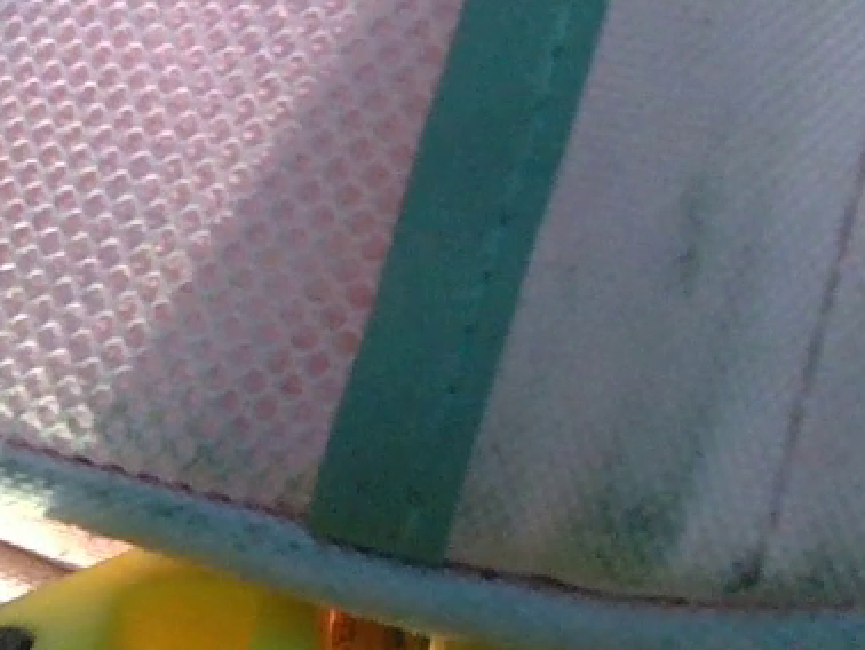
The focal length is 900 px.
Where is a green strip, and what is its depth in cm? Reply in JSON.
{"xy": [516, 81], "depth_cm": 7.0}
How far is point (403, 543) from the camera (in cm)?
6.6
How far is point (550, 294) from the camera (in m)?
0.070
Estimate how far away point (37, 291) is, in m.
0.077
